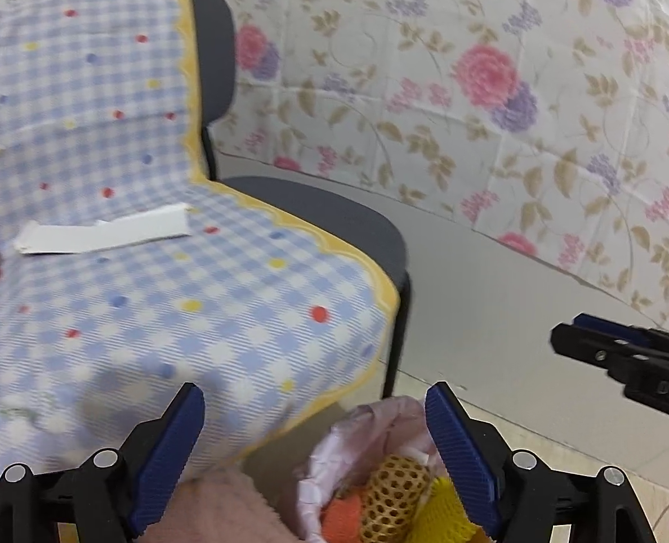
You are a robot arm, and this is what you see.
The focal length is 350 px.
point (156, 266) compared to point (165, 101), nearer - point (156, 266)
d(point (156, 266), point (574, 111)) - 24.2 inches
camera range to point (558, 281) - 21.3 inches
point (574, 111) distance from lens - 16.3 inches
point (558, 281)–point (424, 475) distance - 16.3 inches
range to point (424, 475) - 15.2 inches
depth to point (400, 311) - 16.3 inches
